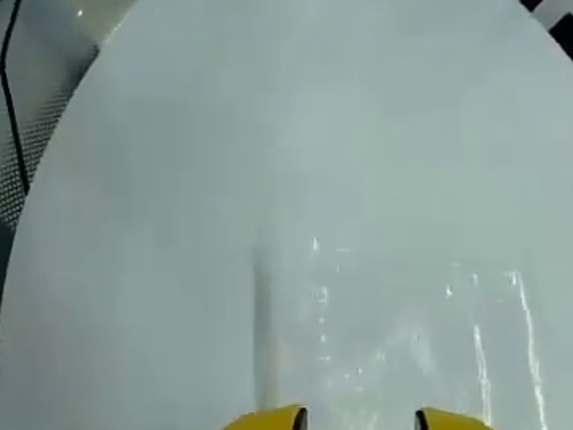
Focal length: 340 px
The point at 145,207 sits 7.0 in from the camera.
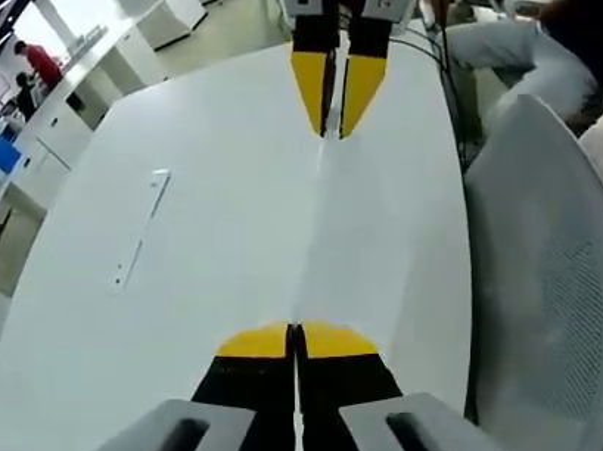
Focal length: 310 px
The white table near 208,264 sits 19.0 in from the camera.
